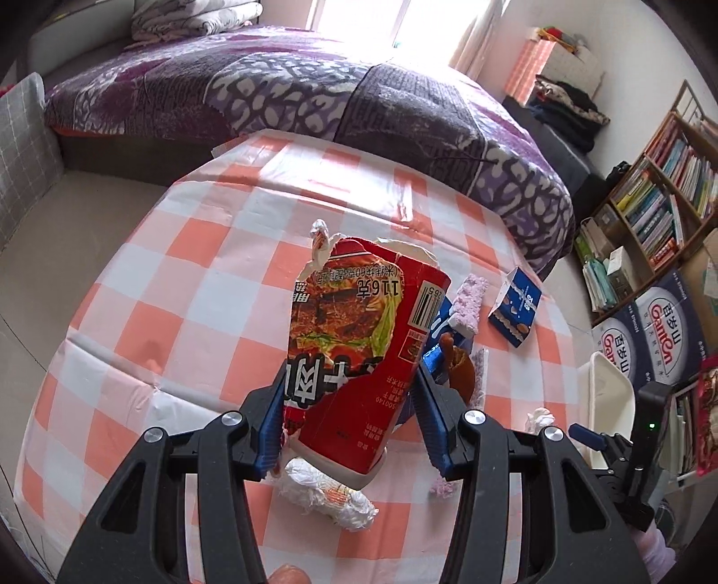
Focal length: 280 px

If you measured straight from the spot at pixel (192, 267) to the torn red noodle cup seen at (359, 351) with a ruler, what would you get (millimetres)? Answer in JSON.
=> {"estimate_mm": 219}
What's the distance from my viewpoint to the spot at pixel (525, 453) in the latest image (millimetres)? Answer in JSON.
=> {"estimate_mm": 60}
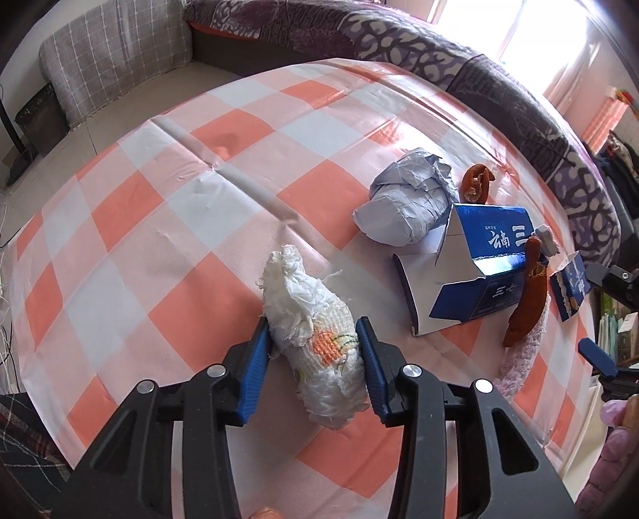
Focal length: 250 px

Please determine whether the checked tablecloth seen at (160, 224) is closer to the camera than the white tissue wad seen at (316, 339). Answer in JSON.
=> {"estimate": false}
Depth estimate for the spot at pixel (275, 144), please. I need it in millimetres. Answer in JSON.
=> {"estimate_mm": 179}
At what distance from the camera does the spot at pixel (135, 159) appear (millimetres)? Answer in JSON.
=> {"estimate_mm": 156}
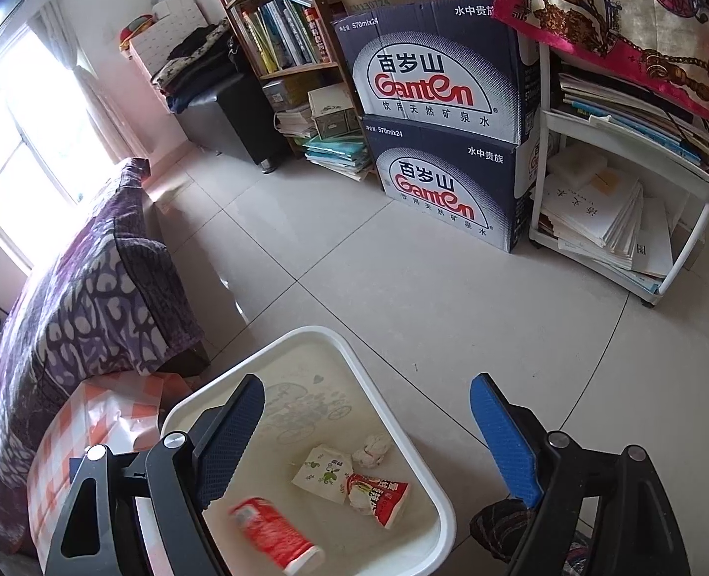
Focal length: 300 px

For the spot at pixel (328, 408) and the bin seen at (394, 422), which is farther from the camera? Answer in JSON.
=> {"estimate": "spot at pixel (328, 408)"}
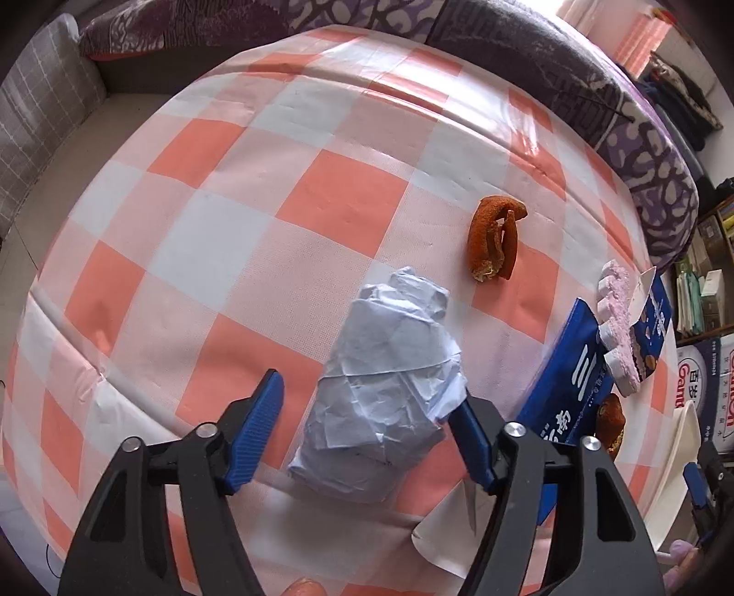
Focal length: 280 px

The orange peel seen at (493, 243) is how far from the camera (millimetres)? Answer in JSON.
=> {"estimate_mm": 130}
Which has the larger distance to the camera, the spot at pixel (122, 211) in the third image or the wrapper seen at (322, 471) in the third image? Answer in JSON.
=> {"estimate": "spot at pixel (122, 211) in the third image"}
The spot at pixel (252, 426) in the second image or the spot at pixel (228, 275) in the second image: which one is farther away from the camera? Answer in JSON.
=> {"estimate": "spot at pixel (228, 275) in the second image"}
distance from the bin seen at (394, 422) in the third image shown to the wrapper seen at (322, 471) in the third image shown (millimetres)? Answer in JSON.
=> {"estimate_mm": 272}
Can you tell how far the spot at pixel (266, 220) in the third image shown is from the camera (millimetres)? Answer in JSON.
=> {"estimate_mm": 881}
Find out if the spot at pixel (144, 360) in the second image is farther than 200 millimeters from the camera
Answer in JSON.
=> {"estimate": false}
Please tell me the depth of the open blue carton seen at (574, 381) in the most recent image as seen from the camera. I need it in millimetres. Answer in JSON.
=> {"estimate_mm": 99}
